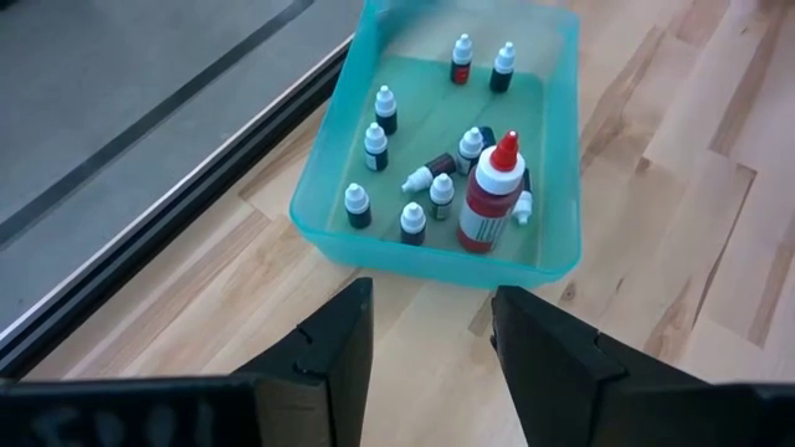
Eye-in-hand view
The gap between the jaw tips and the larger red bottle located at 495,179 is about 5.6 in.
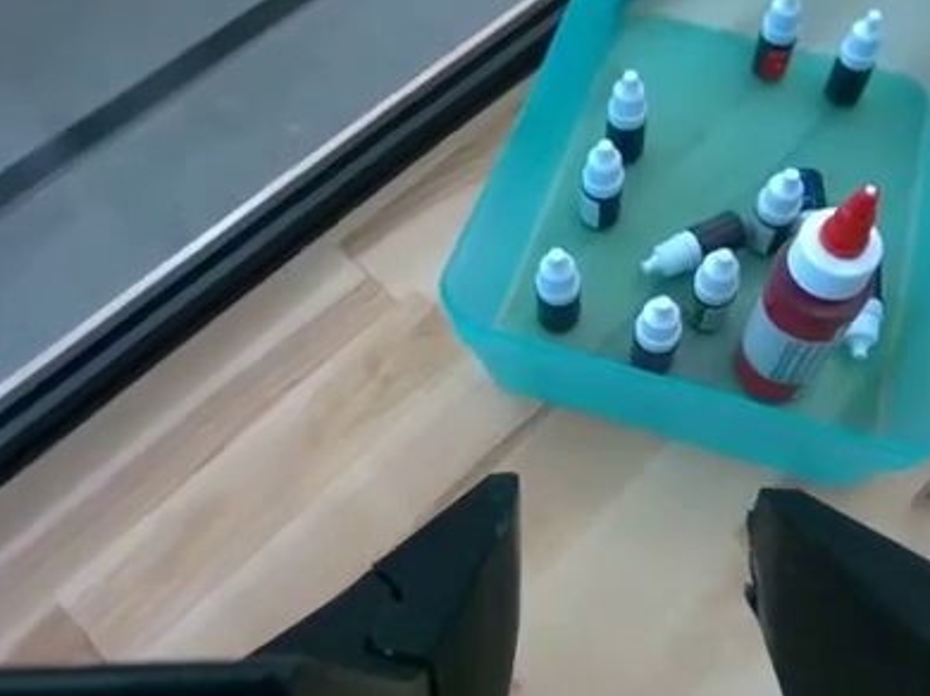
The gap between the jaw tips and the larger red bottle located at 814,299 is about 6.6 in.
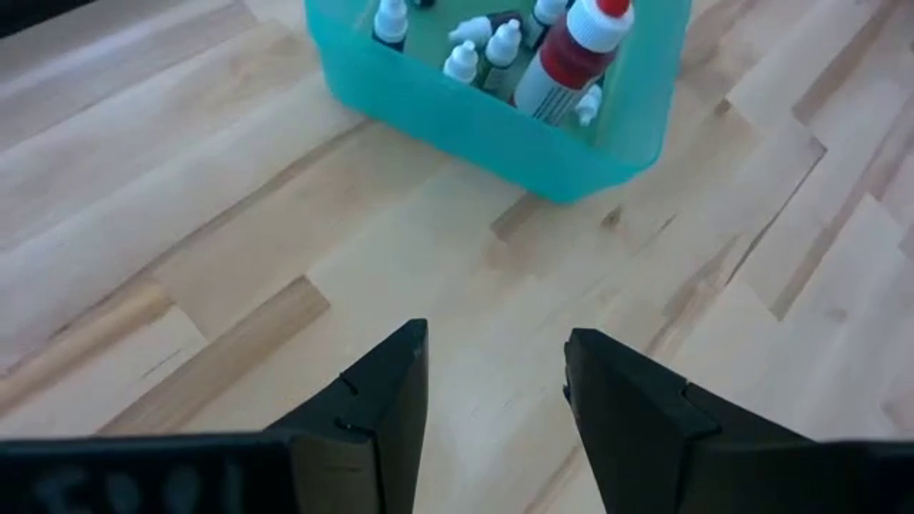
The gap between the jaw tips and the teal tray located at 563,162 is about 5.9 in.
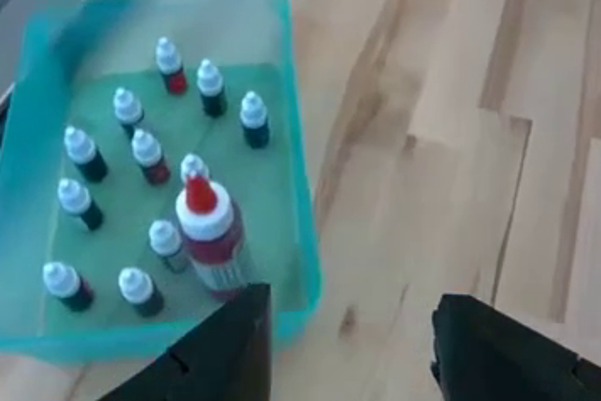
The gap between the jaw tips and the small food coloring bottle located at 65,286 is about 10.3 in.
